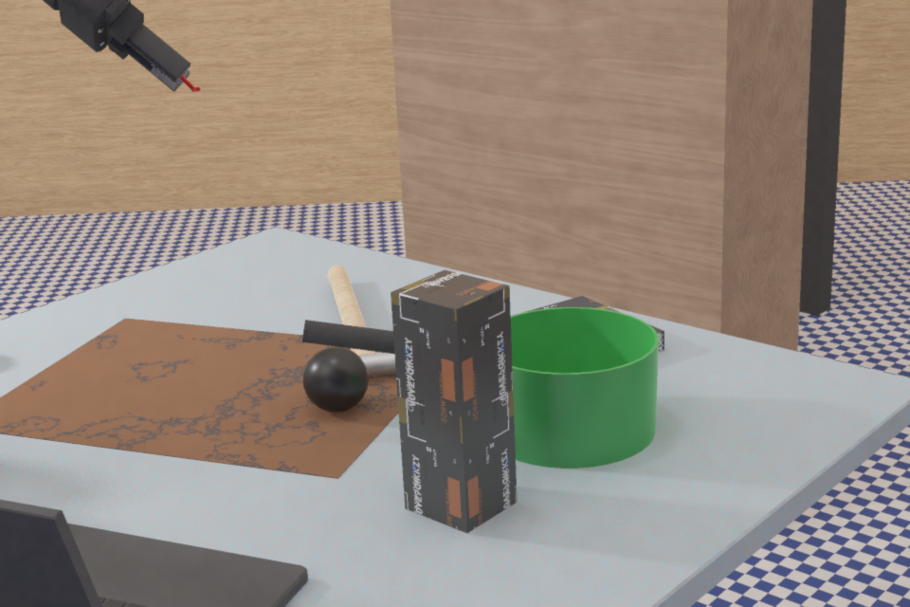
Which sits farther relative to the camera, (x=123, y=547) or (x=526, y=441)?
(x=526, y=441)

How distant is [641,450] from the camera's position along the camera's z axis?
128.4 cm

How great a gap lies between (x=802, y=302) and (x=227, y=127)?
7.158ft

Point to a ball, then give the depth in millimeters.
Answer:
(336, 379), 1358 millimeters

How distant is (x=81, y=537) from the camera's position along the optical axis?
1158mm

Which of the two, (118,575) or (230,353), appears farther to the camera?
(230,353)

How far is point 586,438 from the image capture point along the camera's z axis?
1249 mm

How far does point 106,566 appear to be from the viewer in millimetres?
1111

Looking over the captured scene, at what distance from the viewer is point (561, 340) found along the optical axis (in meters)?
1.391

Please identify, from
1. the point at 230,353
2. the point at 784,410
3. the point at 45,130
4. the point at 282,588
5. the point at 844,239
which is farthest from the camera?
the point at 45,130

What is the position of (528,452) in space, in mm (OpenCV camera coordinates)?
(68, 138, 1268)

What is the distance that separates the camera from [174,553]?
1.126 meters

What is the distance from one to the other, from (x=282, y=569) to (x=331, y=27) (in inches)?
151.26

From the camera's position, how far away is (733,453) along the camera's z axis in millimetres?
1272

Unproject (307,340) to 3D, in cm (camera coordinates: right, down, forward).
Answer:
(-13.9, 3.5, 129.4)

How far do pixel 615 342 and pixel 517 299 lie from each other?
12.89 inches

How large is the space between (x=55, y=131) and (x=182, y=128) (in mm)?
455

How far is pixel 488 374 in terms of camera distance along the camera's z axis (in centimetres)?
113.5
